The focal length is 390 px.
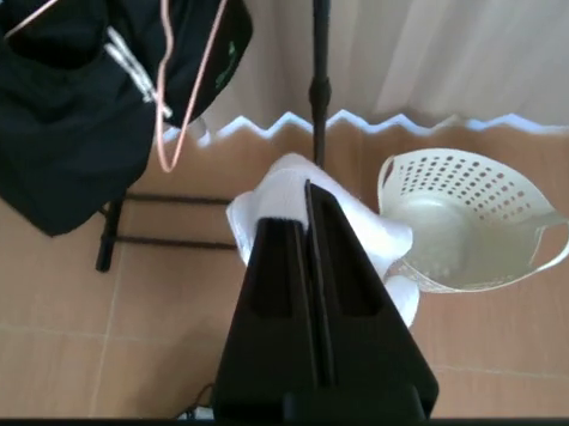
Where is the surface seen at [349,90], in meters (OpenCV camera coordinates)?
(0.216, -0.416, 1.336)

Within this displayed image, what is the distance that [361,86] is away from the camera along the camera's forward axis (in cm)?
128.9

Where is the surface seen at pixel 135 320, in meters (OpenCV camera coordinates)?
(-0.507, 0.364, 1.307)

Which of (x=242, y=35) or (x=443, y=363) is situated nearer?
(x=242, y=35)

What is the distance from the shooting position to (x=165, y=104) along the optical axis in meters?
0.670

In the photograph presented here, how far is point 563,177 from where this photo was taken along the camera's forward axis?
4.563ft

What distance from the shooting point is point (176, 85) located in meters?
0.665

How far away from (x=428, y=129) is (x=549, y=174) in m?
0.435

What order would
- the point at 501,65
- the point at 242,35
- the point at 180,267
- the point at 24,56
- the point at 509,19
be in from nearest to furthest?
the point at 24,56 → the point at 242,35 → the point at 509,19 → the point at 501,65 → the point at 180,267

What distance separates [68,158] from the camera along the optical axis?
0.645 m

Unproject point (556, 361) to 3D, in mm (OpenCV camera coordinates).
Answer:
(813, 447, 1198)

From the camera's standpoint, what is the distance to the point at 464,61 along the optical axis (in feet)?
3.679

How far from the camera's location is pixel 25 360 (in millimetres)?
1277

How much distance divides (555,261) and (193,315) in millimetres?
1034

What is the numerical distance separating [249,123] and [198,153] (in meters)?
0.228

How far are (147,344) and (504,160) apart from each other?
1.395 metres

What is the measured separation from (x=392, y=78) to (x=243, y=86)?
46.1 cm

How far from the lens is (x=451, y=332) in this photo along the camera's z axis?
1242 millimetres

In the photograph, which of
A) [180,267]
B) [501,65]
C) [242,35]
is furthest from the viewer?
[180,267]

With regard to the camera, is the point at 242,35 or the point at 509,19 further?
the point at 509,19

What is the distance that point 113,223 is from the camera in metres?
1.391

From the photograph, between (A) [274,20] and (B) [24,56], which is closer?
(B) [24,56]

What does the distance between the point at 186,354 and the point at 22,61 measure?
3.391 feet
